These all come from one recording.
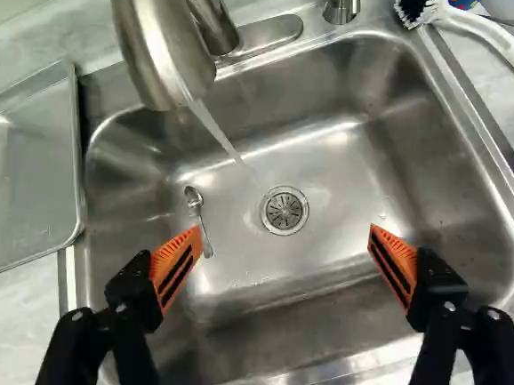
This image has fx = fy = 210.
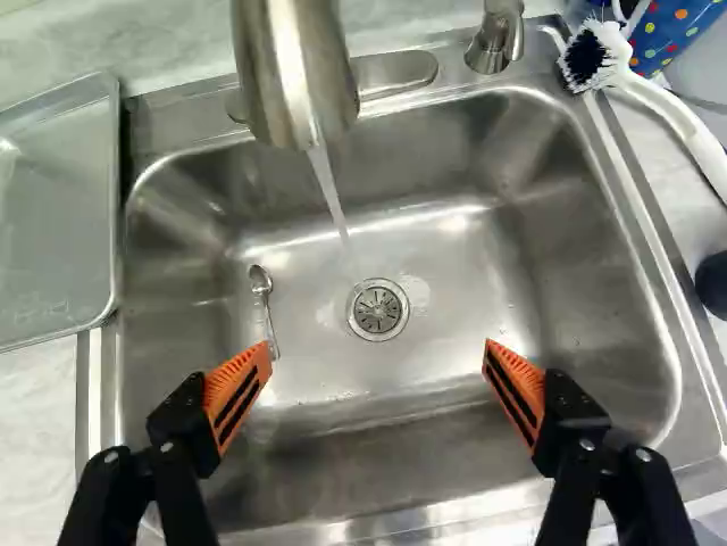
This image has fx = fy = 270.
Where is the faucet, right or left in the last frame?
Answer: right
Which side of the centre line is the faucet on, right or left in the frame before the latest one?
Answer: left
